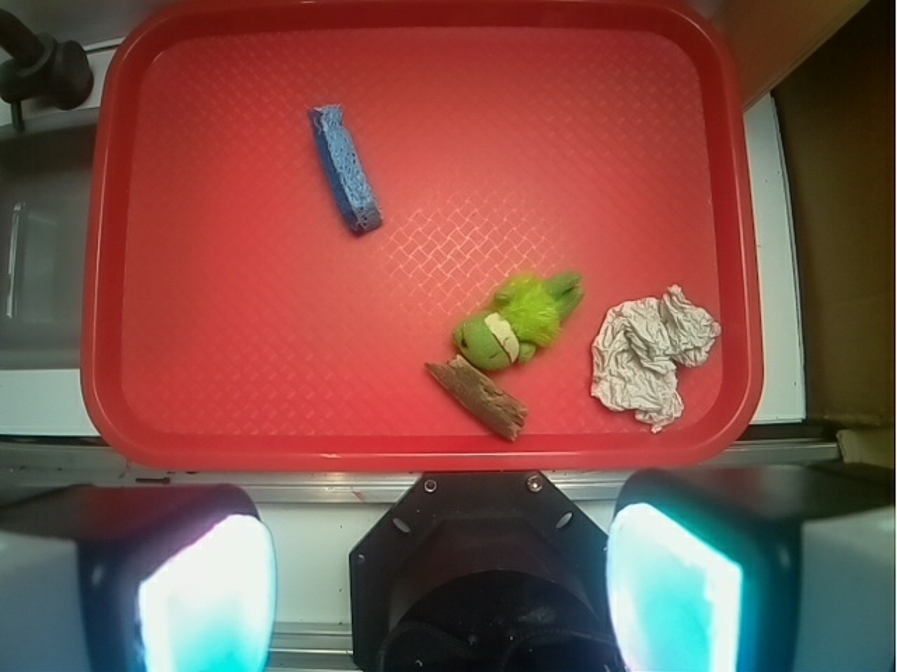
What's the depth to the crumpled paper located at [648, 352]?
Approx. 26.7 cm.
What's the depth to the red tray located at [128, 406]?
Approx. 28.1 cm.
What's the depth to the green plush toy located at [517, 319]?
Approx. 24.8 cm.
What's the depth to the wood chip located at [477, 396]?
Approx. 26.6 cm.
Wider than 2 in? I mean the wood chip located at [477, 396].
No.
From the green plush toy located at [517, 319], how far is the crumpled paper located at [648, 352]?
Approx. 8.5 cm.
